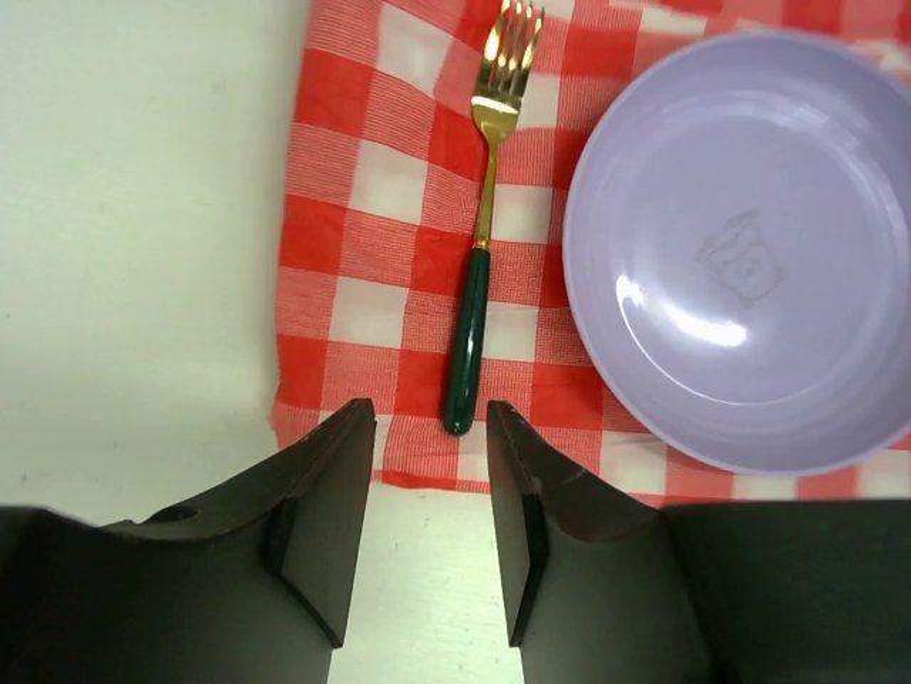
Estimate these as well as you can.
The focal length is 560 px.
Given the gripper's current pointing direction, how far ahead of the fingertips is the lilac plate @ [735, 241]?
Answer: Approx. 12.7 cm
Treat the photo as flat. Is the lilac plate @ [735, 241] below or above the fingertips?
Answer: Above
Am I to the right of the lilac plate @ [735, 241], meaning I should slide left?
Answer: No
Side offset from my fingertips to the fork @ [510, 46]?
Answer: 2.9 cm right
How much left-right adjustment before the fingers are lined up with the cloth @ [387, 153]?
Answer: 2.3 cm left
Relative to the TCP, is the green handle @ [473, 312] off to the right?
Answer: Yes
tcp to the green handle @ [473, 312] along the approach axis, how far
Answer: Approx. 8.2 cm
